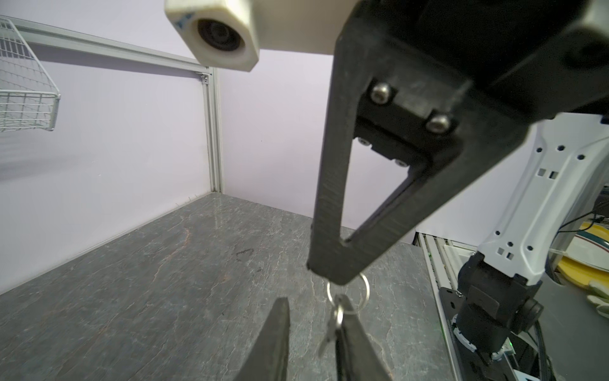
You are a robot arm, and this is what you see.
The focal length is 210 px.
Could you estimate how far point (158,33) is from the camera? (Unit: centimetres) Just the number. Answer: 53.7
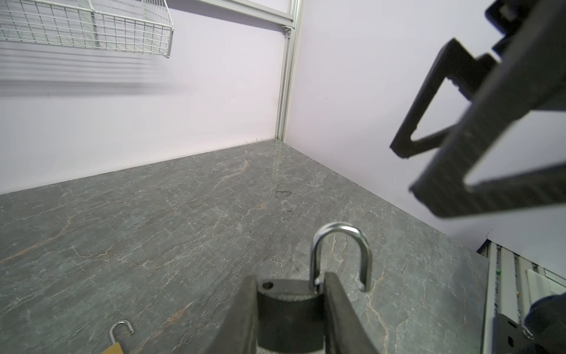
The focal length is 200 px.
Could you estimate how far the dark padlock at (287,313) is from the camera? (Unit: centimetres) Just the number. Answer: 8.4
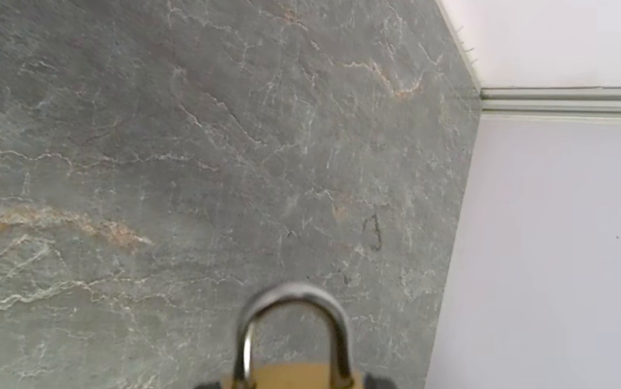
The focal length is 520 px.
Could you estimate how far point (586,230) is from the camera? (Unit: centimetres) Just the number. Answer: 74.3
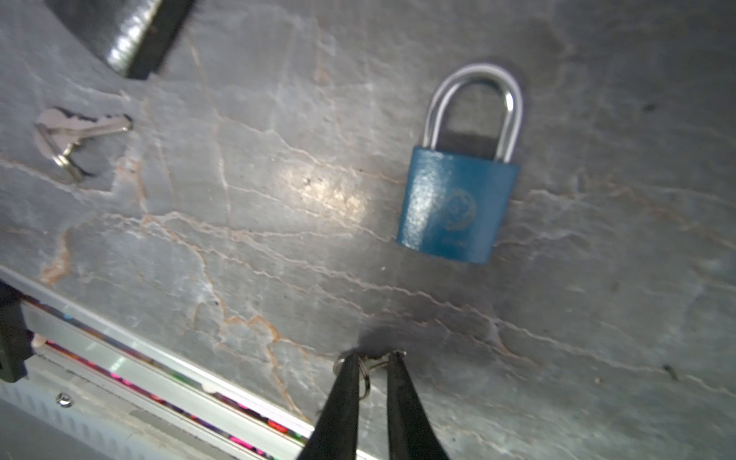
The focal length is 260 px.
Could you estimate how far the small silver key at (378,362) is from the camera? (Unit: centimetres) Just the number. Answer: 9.9
